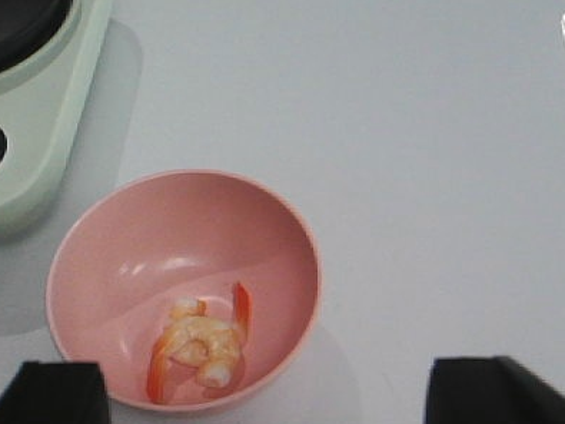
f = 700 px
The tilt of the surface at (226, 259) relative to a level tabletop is 38 deg.
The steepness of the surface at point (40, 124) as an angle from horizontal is 2 deg.
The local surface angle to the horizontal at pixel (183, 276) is 18 deg.
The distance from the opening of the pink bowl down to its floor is 0.047m.
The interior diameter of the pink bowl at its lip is 0.125m.
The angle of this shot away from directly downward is 36 deg.
